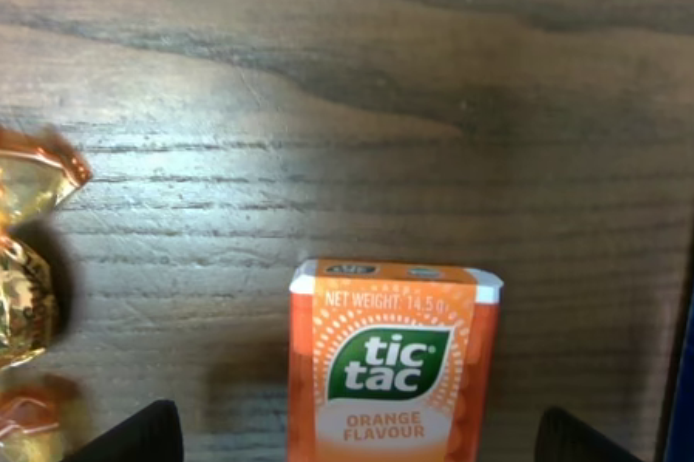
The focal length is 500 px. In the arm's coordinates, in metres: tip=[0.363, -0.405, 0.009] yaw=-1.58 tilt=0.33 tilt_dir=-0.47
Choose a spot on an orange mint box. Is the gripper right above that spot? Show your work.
Orange mint box: at (393, 390)
Where the gripper would land: (349, 436)
Gap right in the picture ≈ 0.007 m
Gap up in the picture ≈ 0.011 m
Picture right, in the arm's axes = (cos(yaw), sin(yaw)) = (cos(-1.58), sin(-1.58)) = (-0.009, -1.000)
Picture up, in the arm's axes = (-sin(yaw), cos(yaw)) = (1.000, -0.009)
Move = gap right × picture right + gap up × picture up = 0.007 × (-0.009, -1.000) + 0.011 × (1.000, -0.009) = (0.011, -0.007) m
New position = tip + move = (0.363, -0.405) + (0.011, -0.007) = (0.374, -0.412) m
Distance to move = √(0.011² + (-0.007)²) = 0.013 m
Lined up (within 0.02 m)? 0.013 < 0.02, so yes
